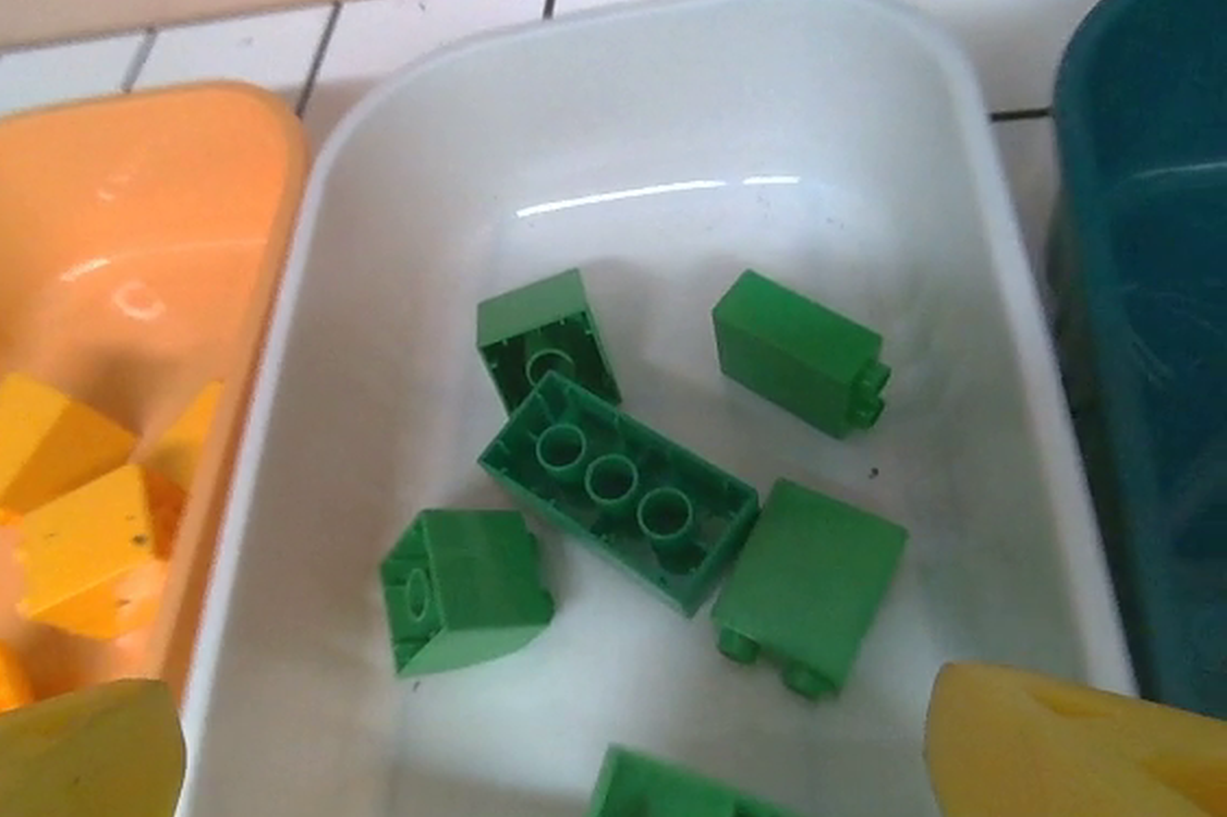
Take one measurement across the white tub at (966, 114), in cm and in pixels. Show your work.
True size ≈ 16.3 cm
Opposite edges: (243, 449), (1075, 449)
Size in pixels = 1075 - 243 = 832 px
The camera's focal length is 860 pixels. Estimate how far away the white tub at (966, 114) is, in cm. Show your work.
Depth = focal length * true size / size in pixels = 860 * 16.3 / 832 = 16.8 cm
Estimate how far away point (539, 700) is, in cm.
21.1
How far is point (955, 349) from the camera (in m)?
0.191
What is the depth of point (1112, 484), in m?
0.145
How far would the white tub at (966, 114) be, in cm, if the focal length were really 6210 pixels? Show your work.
Depth = focal length * true size / size in pixels = 6210 * 16.3 / 832 = 121.7 cm
